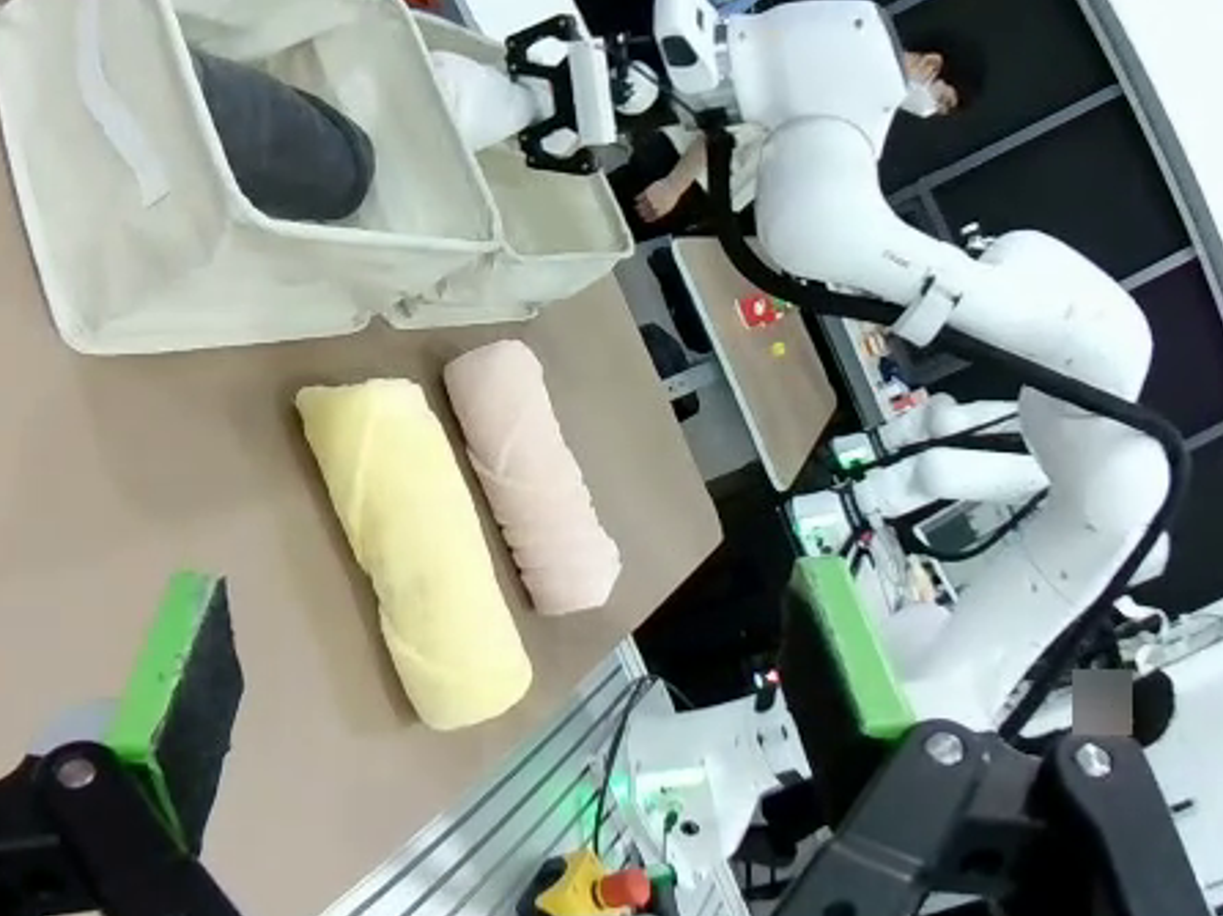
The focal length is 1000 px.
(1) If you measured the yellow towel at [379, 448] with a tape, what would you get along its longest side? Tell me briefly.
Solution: Best guess, 21.3 cm.
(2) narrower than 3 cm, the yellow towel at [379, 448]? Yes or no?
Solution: no
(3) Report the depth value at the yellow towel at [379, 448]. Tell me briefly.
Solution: Estimated at 58.0 cm.
